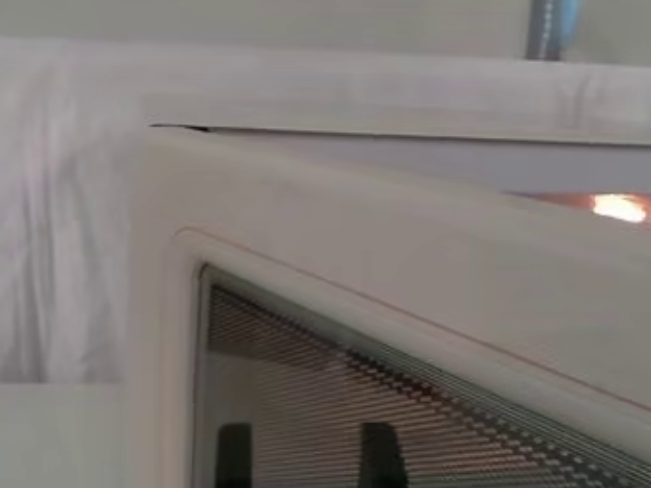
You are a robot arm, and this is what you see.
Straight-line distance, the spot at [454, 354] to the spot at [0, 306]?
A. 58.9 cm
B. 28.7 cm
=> A.
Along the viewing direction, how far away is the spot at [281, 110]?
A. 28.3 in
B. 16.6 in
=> A.
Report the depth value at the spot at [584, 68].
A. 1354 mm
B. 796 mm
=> B.
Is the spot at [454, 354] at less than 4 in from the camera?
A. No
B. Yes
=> A.
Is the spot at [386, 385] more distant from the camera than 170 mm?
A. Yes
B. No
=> A.
